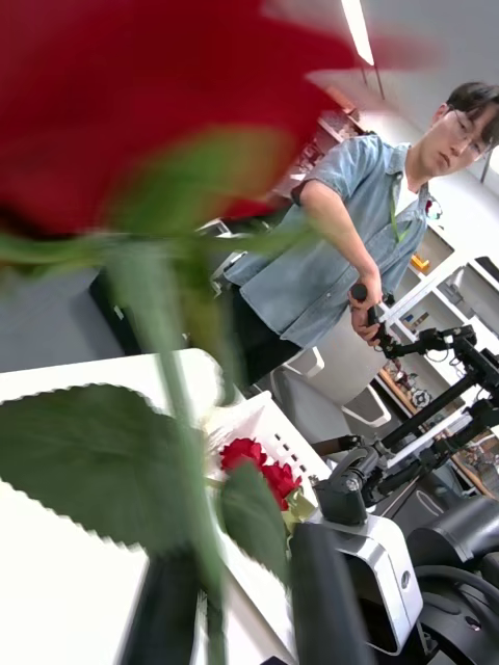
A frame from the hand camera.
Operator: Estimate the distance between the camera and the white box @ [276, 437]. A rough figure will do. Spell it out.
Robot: Seventy-nine centimetres
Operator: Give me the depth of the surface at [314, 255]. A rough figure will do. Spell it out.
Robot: One hundred nineteen centimetres
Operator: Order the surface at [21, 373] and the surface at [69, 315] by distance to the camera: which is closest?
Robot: The surface at [21, 373]
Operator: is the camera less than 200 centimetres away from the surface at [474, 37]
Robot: No
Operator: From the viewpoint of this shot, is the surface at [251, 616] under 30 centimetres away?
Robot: No
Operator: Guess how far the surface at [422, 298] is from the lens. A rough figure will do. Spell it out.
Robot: Four hundred eighty-one centimetres
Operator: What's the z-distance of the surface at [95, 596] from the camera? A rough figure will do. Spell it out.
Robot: Forty-three centimetres
